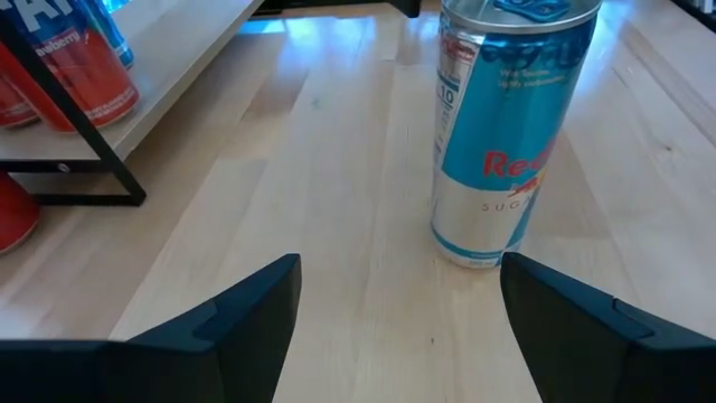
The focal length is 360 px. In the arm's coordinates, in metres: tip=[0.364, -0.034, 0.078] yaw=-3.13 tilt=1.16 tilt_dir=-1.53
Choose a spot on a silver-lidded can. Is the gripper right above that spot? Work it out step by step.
Silver-lidded can: pixel (512, 40)
Spot straight below the gripper: (397, 380)
Offset right in the picture: about 0.043 m
Offset up in the picture: about 0.055 m
Picture right, in the arm's axes = (cos(yaw), sin(yaw)) = (cos(-3.13), sin(-3.13)) = (-1.000, -0.012)
Picture up, in the arm's axes = (-sin(yaw), cos(yaw)) = (0.012, -1.000)
Move = offset right * picture right + offset up * picture up = 0.043 * (-1.000, -0.012) + 0.055 * (0.012, -1.000) = (-0.042, -0.056) m
Goal = tip + move = (0.364, -0.034) + (-0.042, -0.056) = (0.322, -0.090) m
Length of the move = sqrt((-0.042)^2 + (-0.056)^2) = 0.070 m
Lined up (within 0.02 m)? 0.070 >= 0.02, so no
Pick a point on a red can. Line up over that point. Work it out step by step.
Red can: pixel (53, 22)
Spot straight below the gripper: (397, 380)
Offset right in the picture: about -0.191 m
Offset up in the picture: about 0.161 m
Picture right, in the arm's axes = (cos(yaw), sin(yaw)) = (cos(-3.13), sin(-3.13)) = (-1.000, -0.012)
Picture up, in the arm's axes = (-sin(yaw), cos(yaw)) = (0.012, -1.000)
Move = offset right * picture right + offset up * picture up = -0.191 * (-1.000, -0.012) + 0.161 * (0.012, -1.000) = (0.193, -0.159) m
Goal = tip + move = (0.364, -0.034) + (0.193, -0.159) = (0.557, -0.193) m
Length of the move = sqrt(0.193^2 + (-0.159)^2) = 0.250 m
Lined up to begin with (within 0.02 m)? 0.250 >= 0.02, so no
